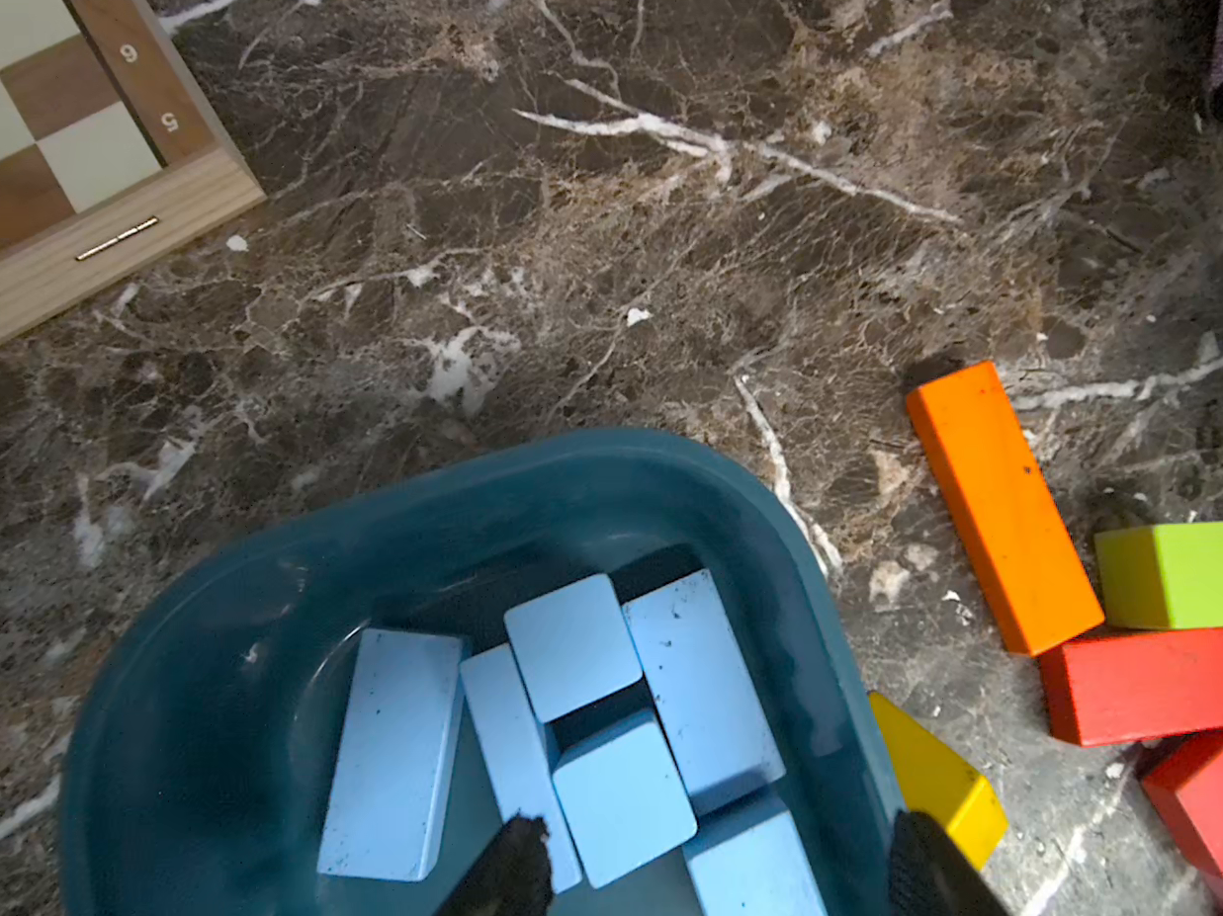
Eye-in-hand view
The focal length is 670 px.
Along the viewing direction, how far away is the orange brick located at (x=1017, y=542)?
The orange brick located at (x=1017, y=542) sits about 8.6 inches away.

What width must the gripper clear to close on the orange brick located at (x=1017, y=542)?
I'd say 1.3 inches.

